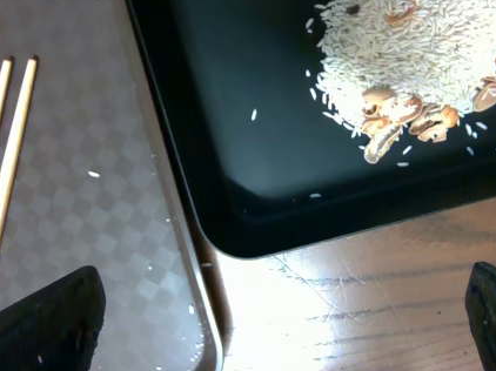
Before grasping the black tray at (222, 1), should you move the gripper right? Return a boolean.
false
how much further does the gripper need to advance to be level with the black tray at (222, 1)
approx. 16.9 cm
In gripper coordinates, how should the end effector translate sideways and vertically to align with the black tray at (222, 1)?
3.3 cm to the left; 6.3 cm up
